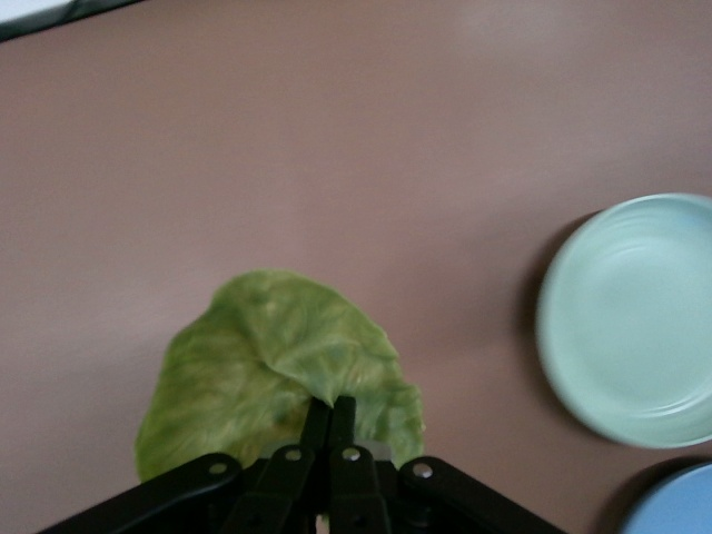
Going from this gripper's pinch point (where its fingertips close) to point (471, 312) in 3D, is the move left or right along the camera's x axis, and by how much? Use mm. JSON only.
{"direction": "right", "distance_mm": 102}

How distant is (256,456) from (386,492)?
5.2 centimetres

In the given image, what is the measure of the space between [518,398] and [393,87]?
0.912 ft

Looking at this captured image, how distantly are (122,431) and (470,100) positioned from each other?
0.393m

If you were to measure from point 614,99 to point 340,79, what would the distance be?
9.08 inches

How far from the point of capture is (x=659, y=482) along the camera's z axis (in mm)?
355

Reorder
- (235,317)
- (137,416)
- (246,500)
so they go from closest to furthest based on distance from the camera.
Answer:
(246,500)
(235,317)
(137,416)

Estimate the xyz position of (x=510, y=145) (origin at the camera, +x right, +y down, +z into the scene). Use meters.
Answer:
(0.125, -0.105, 0.358)

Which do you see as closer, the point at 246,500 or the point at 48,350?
the point at 246,500

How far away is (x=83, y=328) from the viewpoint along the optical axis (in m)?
0.349

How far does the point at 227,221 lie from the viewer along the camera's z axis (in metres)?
0.352

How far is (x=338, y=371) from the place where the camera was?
0.489 ft

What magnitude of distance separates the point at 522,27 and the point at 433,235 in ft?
0.627

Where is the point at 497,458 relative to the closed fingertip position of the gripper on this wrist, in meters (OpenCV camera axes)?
(0.125, 0.092, 0.190)

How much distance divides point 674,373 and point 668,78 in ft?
0.807

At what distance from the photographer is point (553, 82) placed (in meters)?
0.359

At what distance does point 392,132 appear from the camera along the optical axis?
35.6 centimetres

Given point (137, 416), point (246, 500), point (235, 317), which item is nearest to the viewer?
point (246, 500)

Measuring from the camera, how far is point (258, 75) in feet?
1.162

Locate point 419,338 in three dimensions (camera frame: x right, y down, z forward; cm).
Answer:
(5.0, 5.5, 35.4)

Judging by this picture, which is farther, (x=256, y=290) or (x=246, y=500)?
(x=256, y=290)

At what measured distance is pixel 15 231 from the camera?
1.143 feet

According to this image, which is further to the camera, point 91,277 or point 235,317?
point 91,277

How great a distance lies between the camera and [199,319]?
161 millimetres

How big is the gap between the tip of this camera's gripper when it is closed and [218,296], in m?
0.069

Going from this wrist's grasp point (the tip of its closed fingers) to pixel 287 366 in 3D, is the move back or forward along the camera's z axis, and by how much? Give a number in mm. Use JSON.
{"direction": "back", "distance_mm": 19}

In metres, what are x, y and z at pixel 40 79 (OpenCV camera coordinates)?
(-0.261, -0.157, 0.350)
